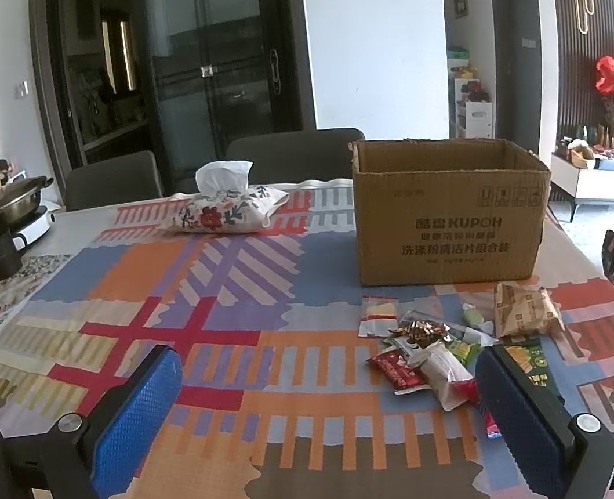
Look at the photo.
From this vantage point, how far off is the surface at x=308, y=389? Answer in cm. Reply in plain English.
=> Relative to the camera, the surface at x=308, y=389 sits at a depth of 31 centimeters.
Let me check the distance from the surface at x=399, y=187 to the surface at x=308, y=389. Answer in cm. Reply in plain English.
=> The estimated distance from the surface at x=308, y=389 to the surface at x=399, y=187 is 22 centimeters.
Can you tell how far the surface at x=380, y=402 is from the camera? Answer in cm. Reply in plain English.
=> The surface at x=380, y=402 lies at roughly 29 centimeters from the camera.
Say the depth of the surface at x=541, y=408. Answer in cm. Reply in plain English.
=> The camera is separated from the surface at x=541, y=408 by 6 centimeters.
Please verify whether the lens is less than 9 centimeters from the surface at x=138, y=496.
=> No
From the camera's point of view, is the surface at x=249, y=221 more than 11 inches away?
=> Yes
